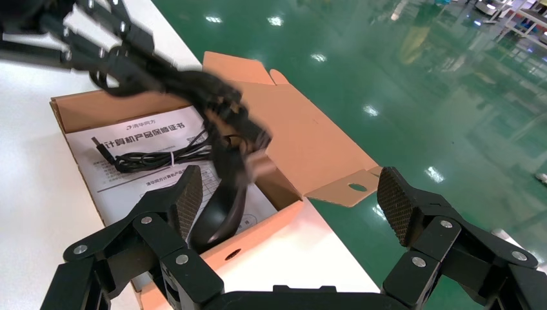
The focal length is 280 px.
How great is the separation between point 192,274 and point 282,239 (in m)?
0.265

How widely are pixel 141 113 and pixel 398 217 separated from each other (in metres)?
0.340

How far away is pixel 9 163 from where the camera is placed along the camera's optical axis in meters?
0.300

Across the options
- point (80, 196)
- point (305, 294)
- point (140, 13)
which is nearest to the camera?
point (305, 294)

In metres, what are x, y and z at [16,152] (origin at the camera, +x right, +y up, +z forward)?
(-0.288, 0.006, 0.310)

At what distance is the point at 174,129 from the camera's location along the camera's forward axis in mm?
363

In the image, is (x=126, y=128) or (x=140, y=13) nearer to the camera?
(x=126, y=128)

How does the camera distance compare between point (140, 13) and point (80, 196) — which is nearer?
point (80, 196)

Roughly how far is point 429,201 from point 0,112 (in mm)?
456

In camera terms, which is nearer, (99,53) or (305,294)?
(305,294)

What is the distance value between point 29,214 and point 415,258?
0.344 meters

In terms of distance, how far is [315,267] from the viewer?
31.9cm

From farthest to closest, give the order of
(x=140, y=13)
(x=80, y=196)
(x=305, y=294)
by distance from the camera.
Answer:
1. (x=140, y=13)
2. (x=80, y=196)
3. (x=305, y=294)

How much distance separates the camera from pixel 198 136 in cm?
36.0

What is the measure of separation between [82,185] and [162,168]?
0.088 metres

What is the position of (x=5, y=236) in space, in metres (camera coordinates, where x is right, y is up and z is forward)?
(-0.249, -0.072, 0.257)

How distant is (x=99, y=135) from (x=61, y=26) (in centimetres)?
14.9

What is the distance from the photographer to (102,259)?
0.086m

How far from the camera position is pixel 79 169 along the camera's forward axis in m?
0.311

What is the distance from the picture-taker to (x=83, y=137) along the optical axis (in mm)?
327

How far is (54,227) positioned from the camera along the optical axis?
276 millimetres

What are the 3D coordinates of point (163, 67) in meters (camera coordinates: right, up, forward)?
(-0.096, 0.078, 0.240)

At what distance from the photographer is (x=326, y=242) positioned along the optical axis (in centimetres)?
34.5
